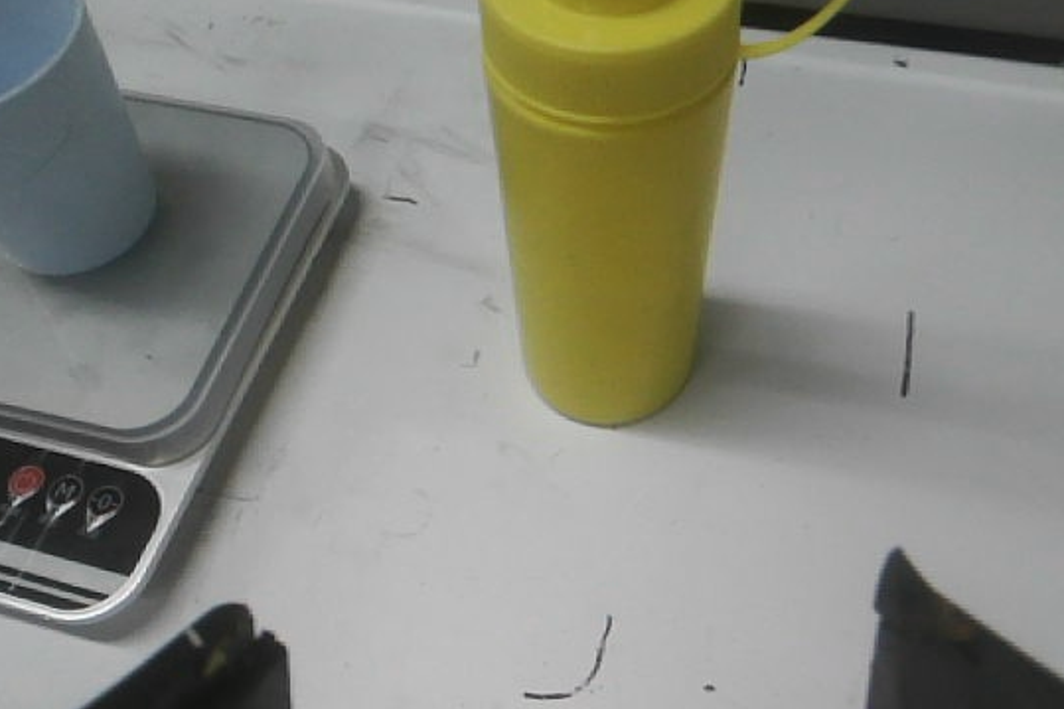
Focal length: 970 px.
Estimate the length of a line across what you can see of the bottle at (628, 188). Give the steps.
Real size ≈ 5.7 cm
Opposite edges: (502, 188), (717, 188)
Size in pixels = 717 - 502 = 215 px
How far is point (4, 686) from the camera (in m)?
0.305
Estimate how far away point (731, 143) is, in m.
0.413
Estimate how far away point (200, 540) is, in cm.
32.8
